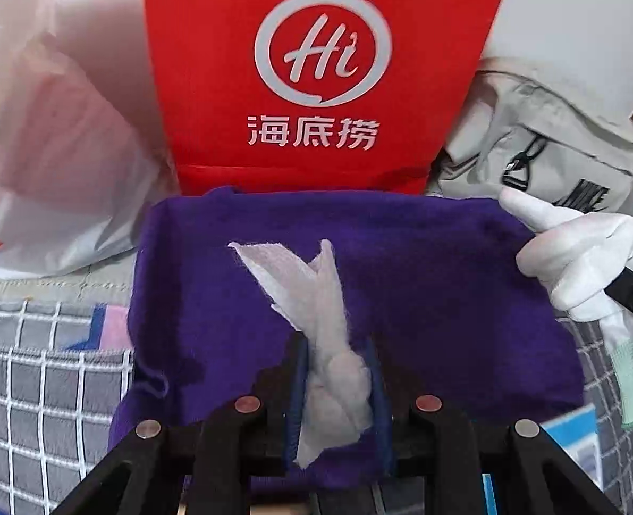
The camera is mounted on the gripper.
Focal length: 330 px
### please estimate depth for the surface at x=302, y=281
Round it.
13 cm

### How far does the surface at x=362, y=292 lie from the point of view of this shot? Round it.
26 cm

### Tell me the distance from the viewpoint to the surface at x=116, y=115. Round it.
20 cm

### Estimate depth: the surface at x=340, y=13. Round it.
15 cm

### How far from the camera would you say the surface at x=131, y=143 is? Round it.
22 cm

